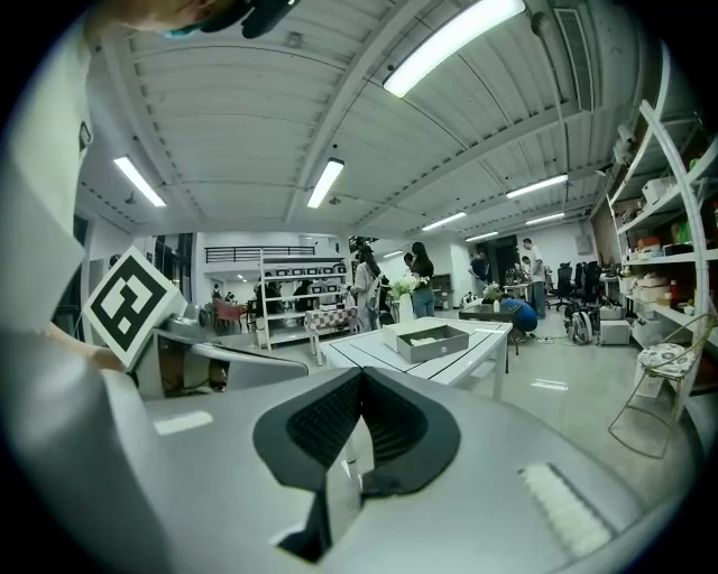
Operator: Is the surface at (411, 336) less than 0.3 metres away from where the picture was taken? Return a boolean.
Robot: false
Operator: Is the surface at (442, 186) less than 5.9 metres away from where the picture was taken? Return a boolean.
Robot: true
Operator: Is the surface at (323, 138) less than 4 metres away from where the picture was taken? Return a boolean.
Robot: true
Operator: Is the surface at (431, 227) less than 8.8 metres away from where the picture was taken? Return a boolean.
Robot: true
